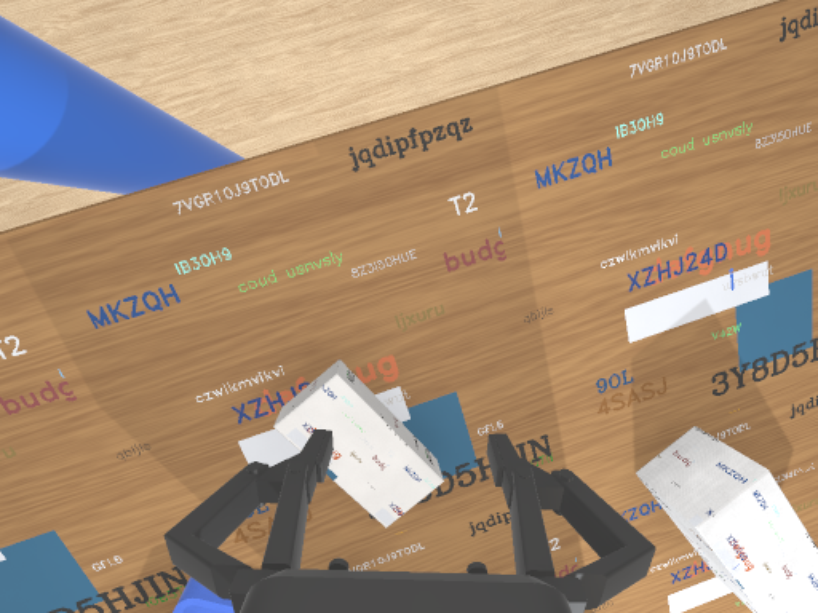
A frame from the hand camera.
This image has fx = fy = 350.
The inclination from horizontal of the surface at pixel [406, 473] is 0 deg.
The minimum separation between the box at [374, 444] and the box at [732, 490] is 16.9 cm.
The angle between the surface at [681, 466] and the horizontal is 90 deg.
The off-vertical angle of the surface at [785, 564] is 90 deg.
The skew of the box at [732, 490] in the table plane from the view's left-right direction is 50 deg.
